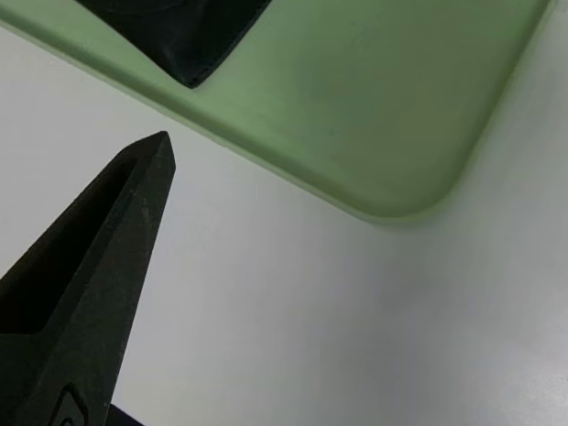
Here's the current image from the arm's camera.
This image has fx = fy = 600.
- camera to the spot at pixel <365, 167> distance pls
[cm]
- That's 25.4 cm.
- the spot at pixel <81, 290> further from lens than the spot at pixel <516, 114>
Yes or no?
- No
- For this image, determine the depth of the spot at pixel <32, 177>. [cm]
- The camera is 31.4 cm from the spot at pixel <32, 177>.
- depth of the spot at pixel <314, 245>
[cm]
- That's 26.4 cm.
- distance from camera to the spot at pixel <458, 209> (cm)?
- The depth is 24.2 cm.
- Camera distance of the spot at pixel <7, 370> (cm)?
- 7.1 cm.
